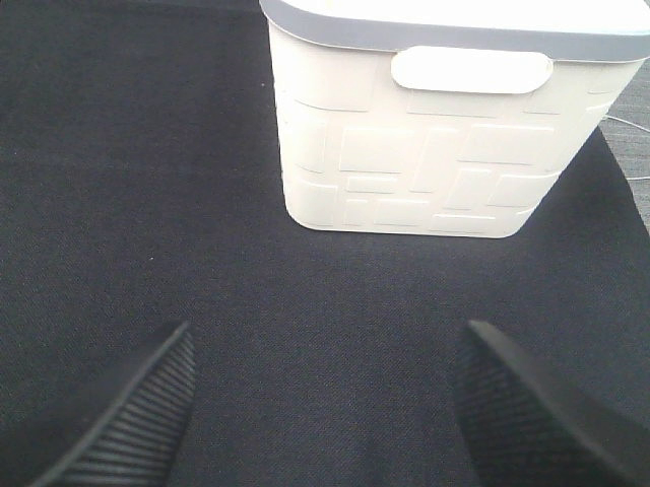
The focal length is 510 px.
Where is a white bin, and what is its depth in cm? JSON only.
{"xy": [427, 152], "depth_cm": 35.3}
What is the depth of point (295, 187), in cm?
40.3
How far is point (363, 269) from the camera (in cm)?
42.7
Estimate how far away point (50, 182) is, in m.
0.461
